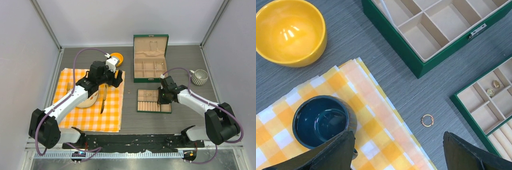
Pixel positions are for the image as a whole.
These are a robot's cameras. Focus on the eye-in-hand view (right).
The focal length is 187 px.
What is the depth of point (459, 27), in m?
0.357
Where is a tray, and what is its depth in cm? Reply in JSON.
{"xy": [457, 98], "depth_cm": 31.5}
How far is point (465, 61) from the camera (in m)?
0.351
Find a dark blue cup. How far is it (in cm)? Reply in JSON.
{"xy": [322, 121], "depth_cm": 31.1}
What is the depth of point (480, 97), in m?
0.335
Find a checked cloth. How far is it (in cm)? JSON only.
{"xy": [393, 169], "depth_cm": 30.4}
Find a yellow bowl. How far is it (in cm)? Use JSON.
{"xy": [288, 30], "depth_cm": 31.5}
